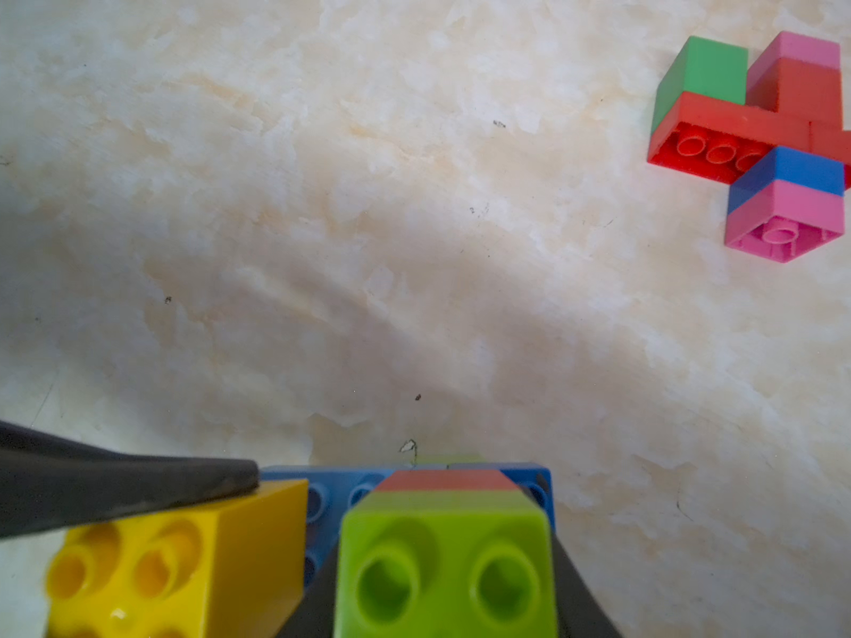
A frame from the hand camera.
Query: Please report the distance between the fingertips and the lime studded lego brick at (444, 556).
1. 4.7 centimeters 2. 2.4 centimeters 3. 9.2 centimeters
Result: 1
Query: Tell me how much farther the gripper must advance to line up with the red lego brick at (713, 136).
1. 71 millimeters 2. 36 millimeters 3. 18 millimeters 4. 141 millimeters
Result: 4
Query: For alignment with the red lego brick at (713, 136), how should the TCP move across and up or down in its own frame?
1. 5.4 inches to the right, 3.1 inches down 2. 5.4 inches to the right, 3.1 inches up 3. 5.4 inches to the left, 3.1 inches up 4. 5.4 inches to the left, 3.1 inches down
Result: 2
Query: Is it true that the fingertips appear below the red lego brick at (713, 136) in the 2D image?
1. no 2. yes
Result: 2
